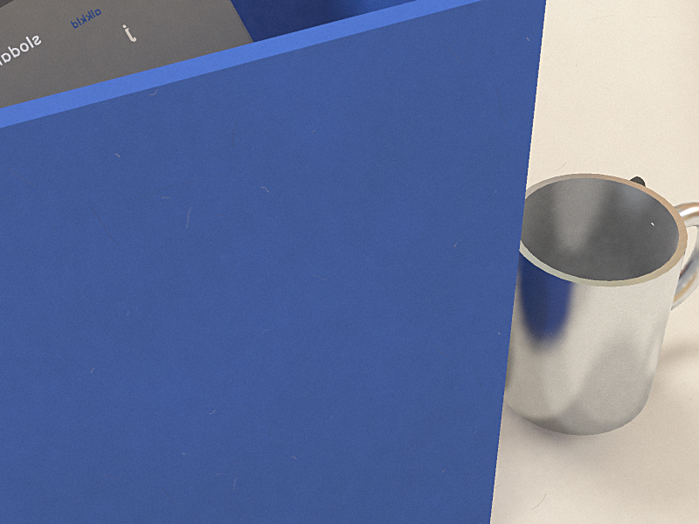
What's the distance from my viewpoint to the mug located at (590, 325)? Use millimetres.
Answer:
368 millimeters.
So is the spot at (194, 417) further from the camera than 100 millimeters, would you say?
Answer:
Yes.
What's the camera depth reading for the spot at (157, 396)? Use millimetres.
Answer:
253 millimeters.
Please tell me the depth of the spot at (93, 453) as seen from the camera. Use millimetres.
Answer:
256 millimeters.
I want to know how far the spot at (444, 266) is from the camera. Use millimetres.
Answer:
271 millimeters.
